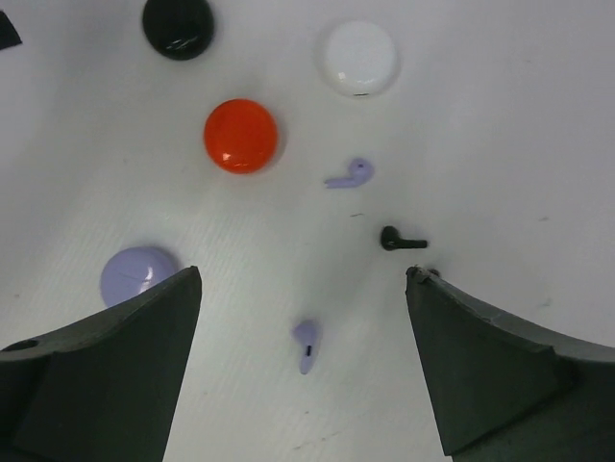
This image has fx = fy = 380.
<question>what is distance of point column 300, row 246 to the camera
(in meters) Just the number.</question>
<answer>0.255</answer>
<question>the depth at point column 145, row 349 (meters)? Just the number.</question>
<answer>0.098</answer>
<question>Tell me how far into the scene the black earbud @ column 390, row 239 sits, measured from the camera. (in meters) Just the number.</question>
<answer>0.243</answer>
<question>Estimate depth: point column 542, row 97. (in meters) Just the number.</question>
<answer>0.252</answer>
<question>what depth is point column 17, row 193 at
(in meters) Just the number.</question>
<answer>0.263</answer>
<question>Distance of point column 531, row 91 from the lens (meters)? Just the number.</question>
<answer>0.252</answer>
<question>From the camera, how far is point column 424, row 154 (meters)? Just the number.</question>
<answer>0.254</answer>
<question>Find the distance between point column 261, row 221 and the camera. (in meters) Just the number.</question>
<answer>0.256</answer>
